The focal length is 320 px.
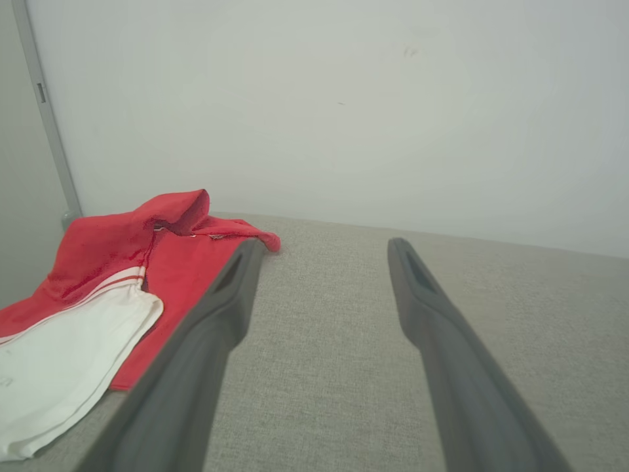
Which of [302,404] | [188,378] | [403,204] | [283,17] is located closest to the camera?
[188,378]

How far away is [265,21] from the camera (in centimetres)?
53.5

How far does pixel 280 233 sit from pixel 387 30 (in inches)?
14.97

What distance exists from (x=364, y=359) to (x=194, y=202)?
233mm

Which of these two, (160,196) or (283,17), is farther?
(283,17)

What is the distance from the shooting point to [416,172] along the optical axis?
1.977ft

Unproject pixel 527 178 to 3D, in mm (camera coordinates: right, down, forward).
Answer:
(400, -108, 569)

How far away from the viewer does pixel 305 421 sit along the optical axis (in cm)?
21.9

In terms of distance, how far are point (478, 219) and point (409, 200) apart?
5.76 inches

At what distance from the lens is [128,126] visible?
670 mm

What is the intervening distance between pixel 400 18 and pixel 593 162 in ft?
1.42

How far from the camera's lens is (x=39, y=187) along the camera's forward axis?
2.255 feet

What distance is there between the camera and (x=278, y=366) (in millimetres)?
257

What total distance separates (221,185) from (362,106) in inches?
13.25

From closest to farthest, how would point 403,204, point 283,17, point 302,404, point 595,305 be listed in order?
point 302,404 → point 595,305 → point 283,17 → point 403,204

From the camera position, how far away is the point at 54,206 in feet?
2.39

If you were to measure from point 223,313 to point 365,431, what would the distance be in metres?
0.18

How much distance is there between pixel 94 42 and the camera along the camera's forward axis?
602 mm

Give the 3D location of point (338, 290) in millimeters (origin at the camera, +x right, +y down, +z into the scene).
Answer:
(25, 57, 338)

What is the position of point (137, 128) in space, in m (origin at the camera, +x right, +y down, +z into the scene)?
(-0.365, -0.222, 0.669)

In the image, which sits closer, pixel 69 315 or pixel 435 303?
pixel 435 303

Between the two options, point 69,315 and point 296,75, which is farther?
point 296,75

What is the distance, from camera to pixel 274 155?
2.100 ft
